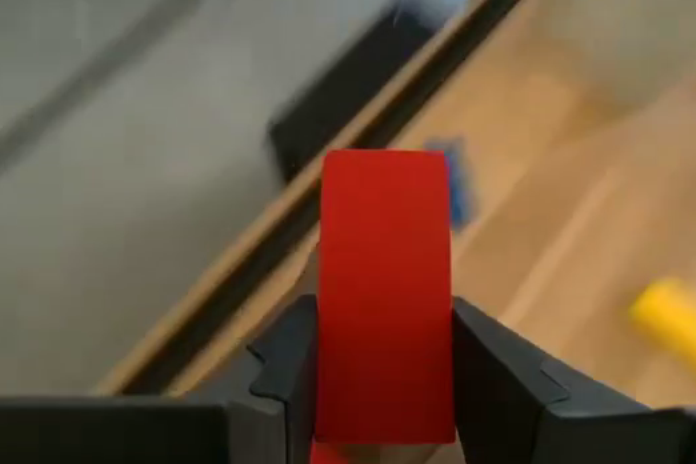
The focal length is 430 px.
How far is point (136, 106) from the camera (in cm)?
141.7
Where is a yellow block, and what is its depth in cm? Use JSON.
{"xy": [682, 320], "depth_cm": 29.0}
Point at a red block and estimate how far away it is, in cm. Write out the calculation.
Pixel: (383, 350)
Opposite edges: (385, 151), (385, 443)
Size in pixels = 443 - 151 = 292 px
Physical size ~ 6.3 cm
Depth = focal length * physical size / size in pixels = 430 * 6.3 / 292 = 9.3 cm
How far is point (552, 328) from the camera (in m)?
0.301
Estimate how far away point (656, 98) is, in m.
0.344
